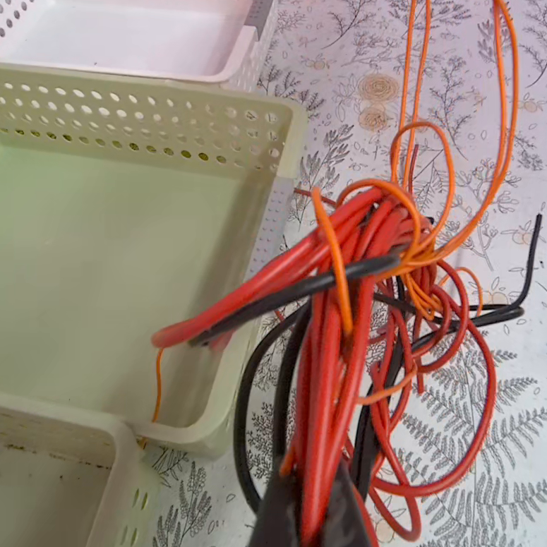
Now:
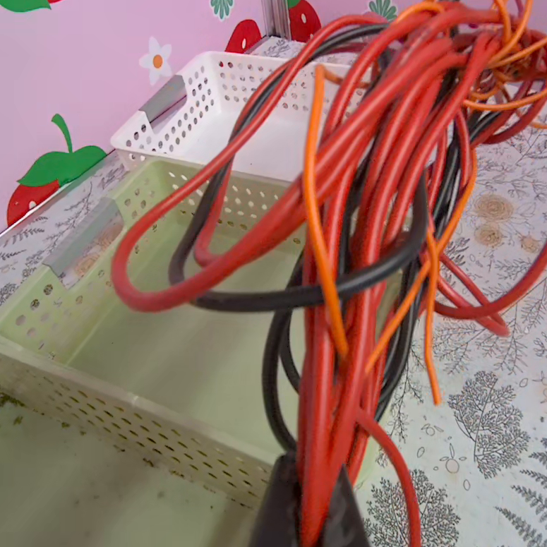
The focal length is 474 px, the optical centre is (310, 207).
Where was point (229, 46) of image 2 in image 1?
out of view
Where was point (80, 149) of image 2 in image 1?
out of view
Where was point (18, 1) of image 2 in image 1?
out of view
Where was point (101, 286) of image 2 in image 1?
out of view
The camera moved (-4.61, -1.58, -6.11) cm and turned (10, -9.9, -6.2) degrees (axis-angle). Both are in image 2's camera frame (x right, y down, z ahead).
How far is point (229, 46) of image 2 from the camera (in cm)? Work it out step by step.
In image 1: out of view, so can't triangulate
Estimated depth ≈ 82.1 cm
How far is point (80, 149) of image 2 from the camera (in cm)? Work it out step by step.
In image 1: out of view, so can't triangulate
Estimated depth ≈ 63.2 cm
